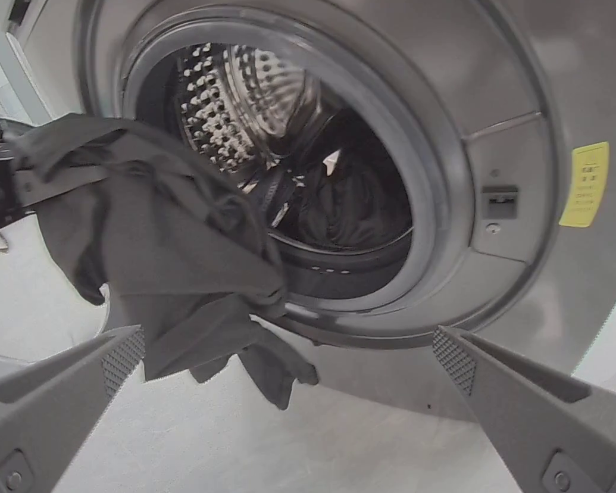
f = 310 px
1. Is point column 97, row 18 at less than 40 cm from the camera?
Yep
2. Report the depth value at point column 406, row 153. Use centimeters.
16.8 cm from the camera.
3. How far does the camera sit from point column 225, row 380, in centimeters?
Its depth is about 66.7 cm.
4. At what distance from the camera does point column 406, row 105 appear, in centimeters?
About 14.8 cm from the camera.
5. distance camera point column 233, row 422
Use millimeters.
About 592 mm from the camera.
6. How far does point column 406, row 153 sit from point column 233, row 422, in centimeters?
Approximately 62.3 cm.
